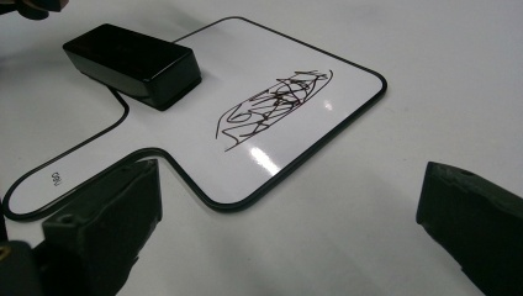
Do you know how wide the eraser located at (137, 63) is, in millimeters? The estimated width of the eraser located at (137, 63) is 53 mm.
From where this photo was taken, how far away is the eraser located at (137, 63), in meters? The eraser located at (137, 63) appears at a camera distance of 0.201 m.
